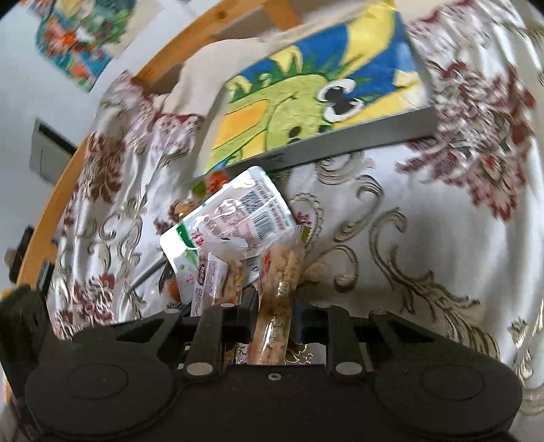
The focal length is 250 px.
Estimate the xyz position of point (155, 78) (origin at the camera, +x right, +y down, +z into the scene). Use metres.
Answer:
(-0.325, -0.425, 0.541)

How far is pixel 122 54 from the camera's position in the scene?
0.507 m

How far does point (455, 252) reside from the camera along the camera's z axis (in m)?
0.135

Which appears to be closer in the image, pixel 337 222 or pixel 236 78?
pixel 337 222

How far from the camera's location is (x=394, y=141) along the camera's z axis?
20.1 centimetres

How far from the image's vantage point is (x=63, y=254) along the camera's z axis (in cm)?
39.4

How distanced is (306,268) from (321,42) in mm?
354

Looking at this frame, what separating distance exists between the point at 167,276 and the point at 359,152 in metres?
0.282

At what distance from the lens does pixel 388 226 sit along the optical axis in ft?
0.557

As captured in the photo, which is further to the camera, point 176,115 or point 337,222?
point 176,115

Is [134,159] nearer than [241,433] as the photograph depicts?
No

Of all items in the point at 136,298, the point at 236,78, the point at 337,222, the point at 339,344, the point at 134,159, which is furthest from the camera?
the point at 134,159

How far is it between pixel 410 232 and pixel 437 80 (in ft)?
0.630

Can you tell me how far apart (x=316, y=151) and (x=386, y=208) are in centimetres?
9.7

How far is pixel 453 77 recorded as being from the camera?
184 mm

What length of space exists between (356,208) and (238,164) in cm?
14.5

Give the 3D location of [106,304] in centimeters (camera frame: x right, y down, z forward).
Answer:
(-30.3, 12.5, 37.2)

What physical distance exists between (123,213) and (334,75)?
463 millimetres

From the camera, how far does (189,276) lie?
0.915 feet

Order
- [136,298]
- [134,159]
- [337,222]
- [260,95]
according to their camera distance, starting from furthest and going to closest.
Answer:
[134,159] > [260,95] > [136,298] > [337,222]

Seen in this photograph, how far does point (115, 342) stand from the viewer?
6.3cm

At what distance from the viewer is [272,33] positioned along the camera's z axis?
0.411 metres

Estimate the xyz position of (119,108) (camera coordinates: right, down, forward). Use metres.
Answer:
(-0.368, -0.297, 0.463)
